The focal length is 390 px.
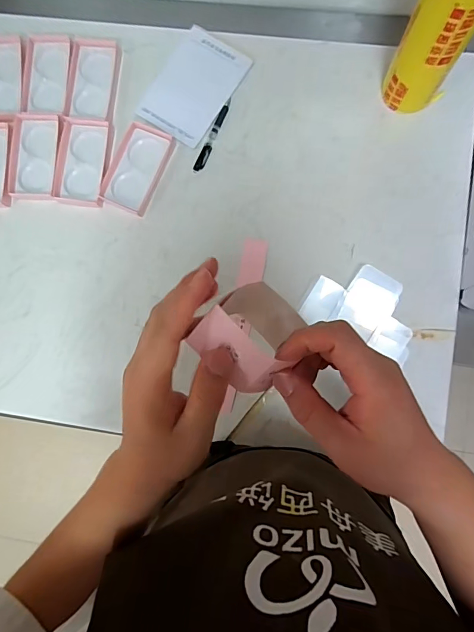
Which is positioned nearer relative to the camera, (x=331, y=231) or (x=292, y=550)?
(x=292, y=550)

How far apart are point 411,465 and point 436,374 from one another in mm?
417

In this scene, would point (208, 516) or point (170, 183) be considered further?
point (170, 183)

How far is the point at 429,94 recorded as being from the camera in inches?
24.35

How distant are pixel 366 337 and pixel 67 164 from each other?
58.4 centimetres

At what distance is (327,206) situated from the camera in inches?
26.12

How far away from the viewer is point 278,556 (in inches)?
11.38

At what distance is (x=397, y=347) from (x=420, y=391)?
0.08 m

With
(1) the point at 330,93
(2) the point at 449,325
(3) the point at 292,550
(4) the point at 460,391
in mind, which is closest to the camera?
(3) the point at 292,550

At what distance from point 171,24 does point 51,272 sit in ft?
1.65

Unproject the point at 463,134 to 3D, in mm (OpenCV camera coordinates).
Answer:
(372, -299, 648)

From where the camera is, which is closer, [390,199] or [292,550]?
[292,550]

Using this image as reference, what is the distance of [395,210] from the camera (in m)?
0.64

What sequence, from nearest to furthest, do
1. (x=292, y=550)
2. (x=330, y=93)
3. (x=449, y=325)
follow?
(x=292, y=550) < (x=449, y=325) < (x=330, y=93)

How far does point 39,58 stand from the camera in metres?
0.71

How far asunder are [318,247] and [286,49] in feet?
1.19

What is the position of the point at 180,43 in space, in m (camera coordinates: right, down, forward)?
(-0.101, -0.488, 0.706)

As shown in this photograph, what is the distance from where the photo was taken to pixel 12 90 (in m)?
0.71

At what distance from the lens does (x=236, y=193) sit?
67.1 centimetres

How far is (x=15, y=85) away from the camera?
707 millimetres

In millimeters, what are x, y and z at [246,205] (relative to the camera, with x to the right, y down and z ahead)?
(17, -187, 666)

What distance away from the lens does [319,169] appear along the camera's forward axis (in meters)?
0.67

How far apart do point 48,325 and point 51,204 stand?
21.1cm
